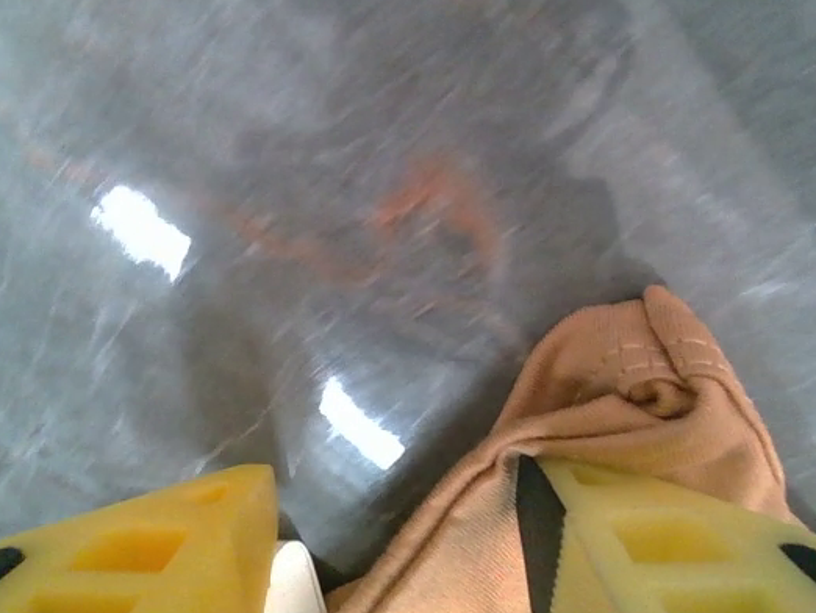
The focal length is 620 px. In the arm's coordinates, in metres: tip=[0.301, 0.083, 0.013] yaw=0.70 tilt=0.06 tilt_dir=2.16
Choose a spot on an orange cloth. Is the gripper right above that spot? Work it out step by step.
Orange cloth: pixel (615, 391)
Going straight down, the gripper lands at: (395, 461)
Gap right in the image ~ 0.030 m
Gap up in the image ~ 0.018 m
Image right, in the arm's axes = (cos(yaw), sin(yaw)) = (cos(0.70), sin(0.70)) = (0.765, 0.644)
Image up, in the arm's axes = (-sin(yaw), cos(yaw)) = (-0.644, 0.765)
Move = gap right * image right + gap up * image up = 0.030 * (0.765, 0.644) + 0.018 * (-0.644, 0.765) = (0.011, 0.033) m
Target = tip + move = (0.301, 0.083) + (0.011, 0.033) = (0.312, 0.116) m
Length of the move = sqrt(0.011**2 + 0.033**2) = 0.035 m
Lined up (within 0.02 m)? 0.035 >= 0.02, so no
